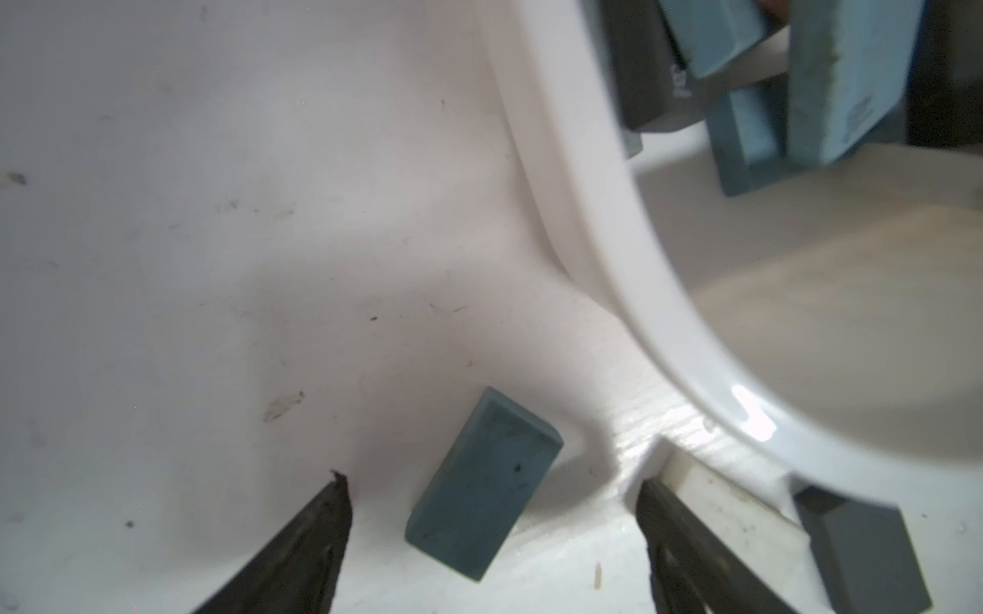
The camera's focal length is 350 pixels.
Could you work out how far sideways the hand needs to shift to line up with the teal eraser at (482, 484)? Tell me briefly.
Best guess: 2 mm to the left.
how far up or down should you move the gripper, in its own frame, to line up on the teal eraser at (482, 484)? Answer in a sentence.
Offset is 5 mm up.
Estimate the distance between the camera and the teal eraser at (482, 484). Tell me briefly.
Somewhere near 93 mm.
